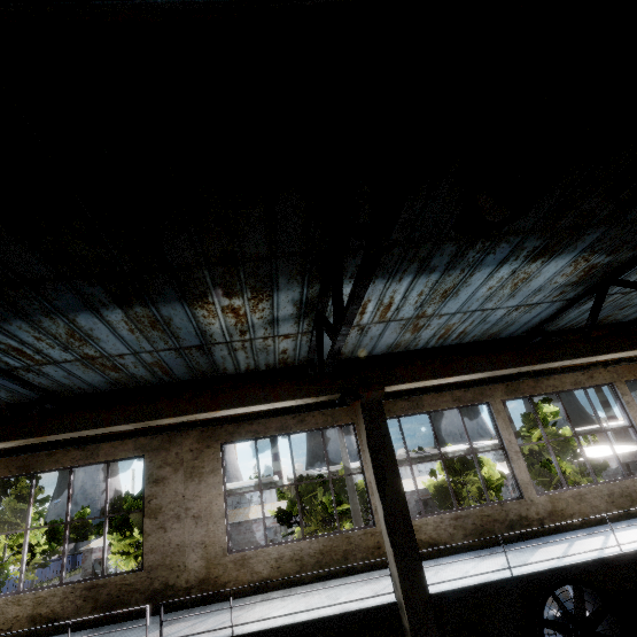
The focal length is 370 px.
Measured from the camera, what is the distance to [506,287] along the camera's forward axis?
864 centimetres

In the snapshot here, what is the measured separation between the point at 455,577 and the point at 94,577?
26.5 feet

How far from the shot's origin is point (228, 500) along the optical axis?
6168 centimetres

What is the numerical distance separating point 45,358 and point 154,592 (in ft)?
19.4

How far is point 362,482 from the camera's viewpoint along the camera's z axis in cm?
2547

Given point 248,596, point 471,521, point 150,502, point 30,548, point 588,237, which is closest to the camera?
point 588,237

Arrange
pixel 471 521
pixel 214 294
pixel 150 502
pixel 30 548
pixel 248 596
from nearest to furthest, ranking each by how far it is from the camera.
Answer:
pixel 214 294 < pixel 248 596 < pixel 150 502 < pixel 471 521 < pixel 30 548

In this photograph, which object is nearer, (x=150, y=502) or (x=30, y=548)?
(x=150, y=502)

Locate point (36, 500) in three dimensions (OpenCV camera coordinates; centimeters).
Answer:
(-1912, 1234, 2352)

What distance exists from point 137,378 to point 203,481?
3.24 meters

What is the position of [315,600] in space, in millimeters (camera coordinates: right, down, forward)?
(-91, 5722, 7283)

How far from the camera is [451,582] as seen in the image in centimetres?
712

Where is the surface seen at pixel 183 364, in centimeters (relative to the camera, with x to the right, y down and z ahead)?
(-352, 119, 926)

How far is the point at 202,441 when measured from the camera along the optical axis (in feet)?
31.8

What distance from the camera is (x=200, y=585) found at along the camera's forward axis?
8.31 m

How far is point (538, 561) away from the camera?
23.3 ft

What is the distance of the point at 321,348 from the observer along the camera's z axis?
27.3 ft

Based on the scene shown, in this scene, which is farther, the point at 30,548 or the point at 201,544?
the point at 30,548

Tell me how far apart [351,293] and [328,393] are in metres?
3.29

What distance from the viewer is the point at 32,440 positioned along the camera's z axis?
263 inches

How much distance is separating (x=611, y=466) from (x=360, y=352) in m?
33.9

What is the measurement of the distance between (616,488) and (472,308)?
656cm

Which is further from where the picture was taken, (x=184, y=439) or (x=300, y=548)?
(x=184, y=439)
